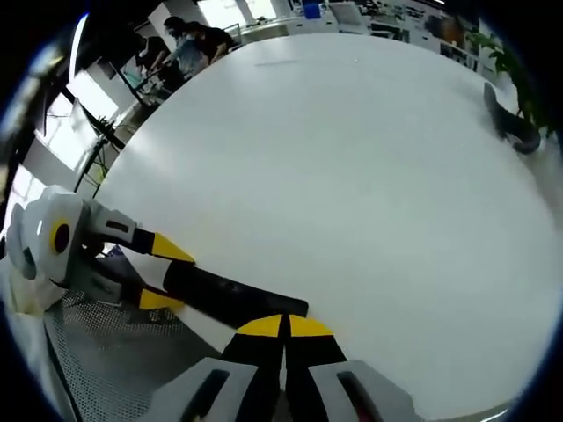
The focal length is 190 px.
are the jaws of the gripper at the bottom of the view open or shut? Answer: shut, with the tips together
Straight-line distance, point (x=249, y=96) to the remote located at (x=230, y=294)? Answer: 13.7 in
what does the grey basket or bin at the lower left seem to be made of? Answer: it looks like it's made of metal or plastic mesh.
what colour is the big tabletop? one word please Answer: white
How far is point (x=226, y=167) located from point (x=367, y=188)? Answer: 6.7 in
